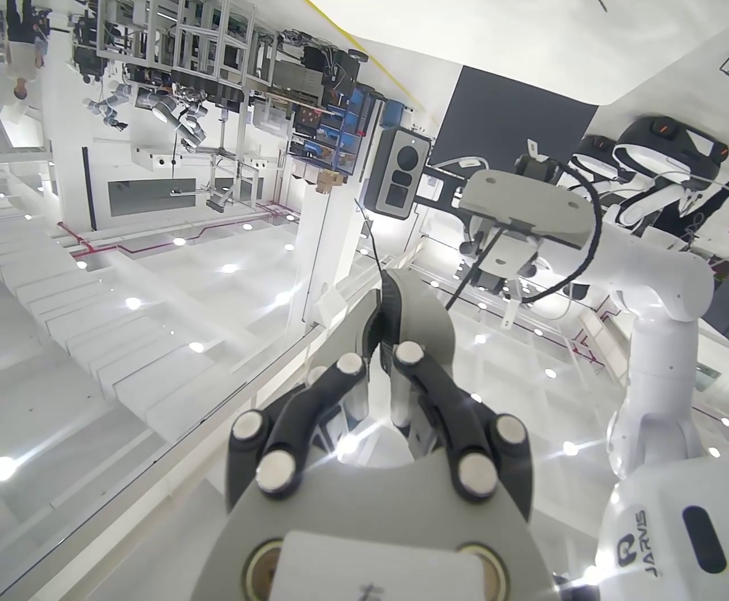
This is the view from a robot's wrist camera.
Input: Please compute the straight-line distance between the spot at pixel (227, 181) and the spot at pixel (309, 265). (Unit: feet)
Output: About 8.0 feet
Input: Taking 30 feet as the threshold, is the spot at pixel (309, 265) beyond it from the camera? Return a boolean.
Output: False
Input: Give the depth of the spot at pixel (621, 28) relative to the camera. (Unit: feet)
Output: About 0.8 feet
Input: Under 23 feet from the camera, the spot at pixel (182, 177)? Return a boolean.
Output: True
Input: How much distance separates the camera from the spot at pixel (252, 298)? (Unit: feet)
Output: About 14.8 feet
